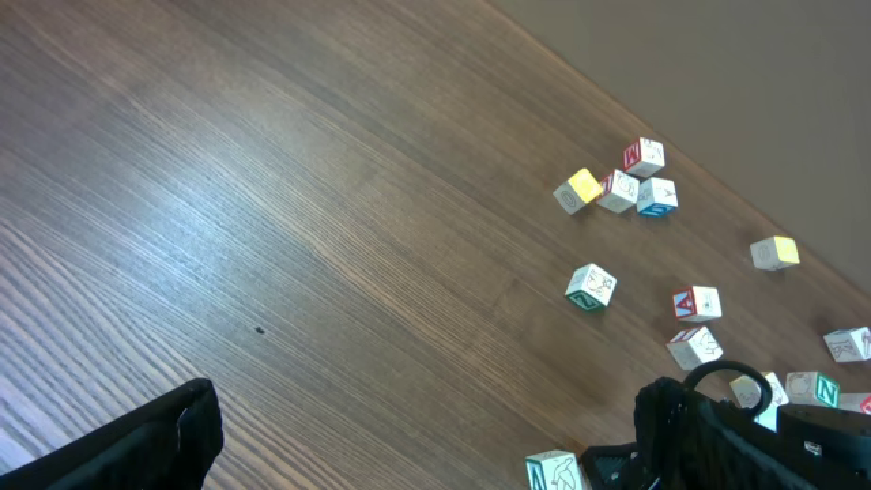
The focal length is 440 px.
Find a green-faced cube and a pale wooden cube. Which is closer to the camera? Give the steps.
Green-faced cube: pixel (594, 283), depth: about 40.5 cm
Pale wooden cube: pixel (772, 251), depth: about 49.5 cm
Compare the depths: 40.5 < 49.5
Closer: green-faced cube
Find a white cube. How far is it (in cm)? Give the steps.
Pixel: (694, 347)
Edges: (675, 360), (712, 337)
Span in the image = sqrt((712 - 675)^2 + (360 - 337)^2) = 44 px
True span: about 4.0 cm
Distance = focal length * true span / span in the image = 440 * 4.0 / 44 = 40.0 cm
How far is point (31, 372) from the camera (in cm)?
29.4
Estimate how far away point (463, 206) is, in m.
0.430
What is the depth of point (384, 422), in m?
0.342
